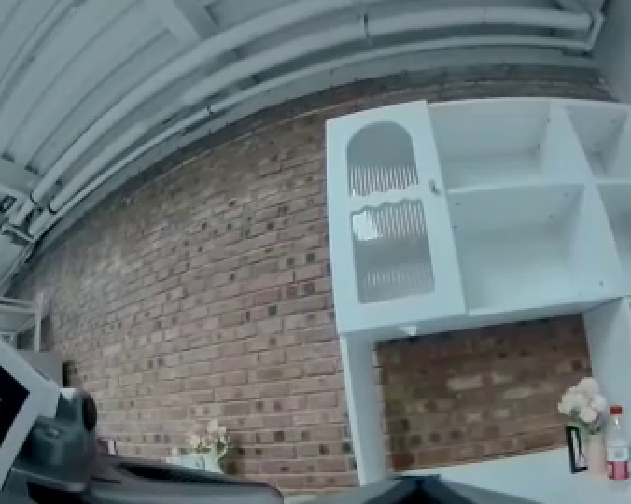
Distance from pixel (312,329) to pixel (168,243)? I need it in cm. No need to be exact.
about 96 centimetres
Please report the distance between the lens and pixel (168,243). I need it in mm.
about 1539 millimetres
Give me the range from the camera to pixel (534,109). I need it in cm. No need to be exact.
about 71 centimetres
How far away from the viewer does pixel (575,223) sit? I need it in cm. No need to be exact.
about 61 centimetres
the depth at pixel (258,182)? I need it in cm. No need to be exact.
about 141 centimetres
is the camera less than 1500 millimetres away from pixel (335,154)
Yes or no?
yes
